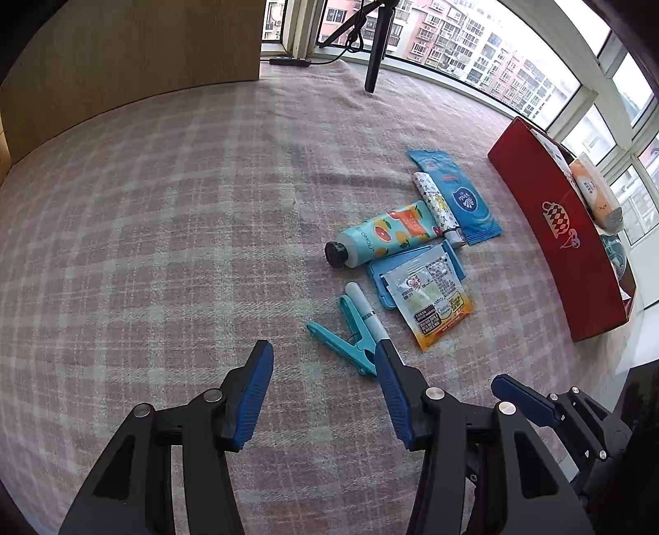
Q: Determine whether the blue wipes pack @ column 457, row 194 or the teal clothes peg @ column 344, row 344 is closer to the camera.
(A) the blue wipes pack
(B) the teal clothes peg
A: B
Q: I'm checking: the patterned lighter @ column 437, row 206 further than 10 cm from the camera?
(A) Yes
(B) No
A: A
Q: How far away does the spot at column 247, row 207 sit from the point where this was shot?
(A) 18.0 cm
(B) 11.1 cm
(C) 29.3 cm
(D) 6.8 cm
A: A
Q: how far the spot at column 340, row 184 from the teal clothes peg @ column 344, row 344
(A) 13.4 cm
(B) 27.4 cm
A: A
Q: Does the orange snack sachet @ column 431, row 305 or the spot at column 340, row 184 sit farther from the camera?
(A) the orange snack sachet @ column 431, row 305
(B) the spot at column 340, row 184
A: B
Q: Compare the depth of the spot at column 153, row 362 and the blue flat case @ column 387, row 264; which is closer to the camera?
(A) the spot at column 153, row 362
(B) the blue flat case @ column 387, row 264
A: A
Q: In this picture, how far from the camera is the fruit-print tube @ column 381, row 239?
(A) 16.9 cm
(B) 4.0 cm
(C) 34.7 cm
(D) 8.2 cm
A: A
